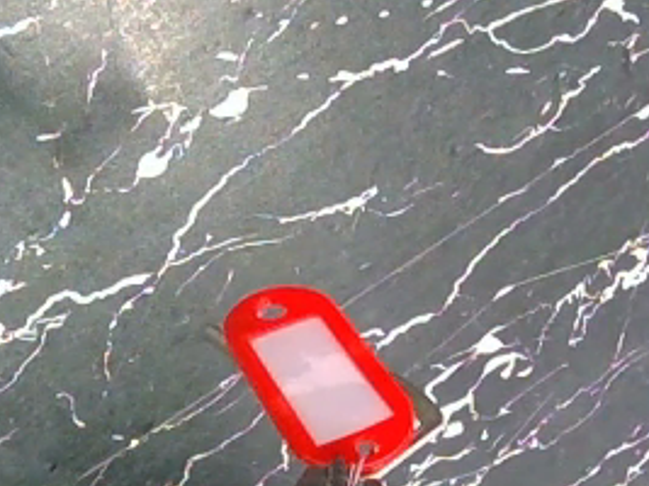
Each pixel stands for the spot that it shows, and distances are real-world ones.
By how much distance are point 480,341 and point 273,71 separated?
0.389 feet

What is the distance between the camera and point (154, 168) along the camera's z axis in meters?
0.22

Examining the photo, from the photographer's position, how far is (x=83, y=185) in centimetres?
21.1

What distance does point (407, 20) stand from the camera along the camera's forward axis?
8.92 inches

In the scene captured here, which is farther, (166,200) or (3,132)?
(166,200)

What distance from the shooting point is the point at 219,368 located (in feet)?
0.83

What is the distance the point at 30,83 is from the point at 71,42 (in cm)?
1.2

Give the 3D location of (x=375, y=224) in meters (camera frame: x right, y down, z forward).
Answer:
(0.014, -0.004, 0.253)

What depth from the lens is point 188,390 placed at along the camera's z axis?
25.1 centimetres

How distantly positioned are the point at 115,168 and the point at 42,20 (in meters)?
0.04

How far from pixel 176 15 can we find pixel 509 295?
13.8cm

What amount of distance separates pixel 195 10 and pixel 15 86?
1.54 inches

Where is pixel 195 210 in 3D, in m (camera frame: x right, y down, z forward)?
(-0.030, -0.007, 0.226)

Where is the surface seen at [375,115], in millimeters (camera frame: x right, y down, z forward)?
(12, -30, 236)

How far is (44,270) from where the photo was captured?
216mm

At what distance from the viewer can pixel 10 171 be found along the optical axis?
202 mm

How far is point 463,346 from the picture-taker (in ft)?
0.96

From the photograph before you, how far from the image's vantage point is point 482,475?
0.33 metres

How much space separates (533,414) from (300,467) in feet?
0.30
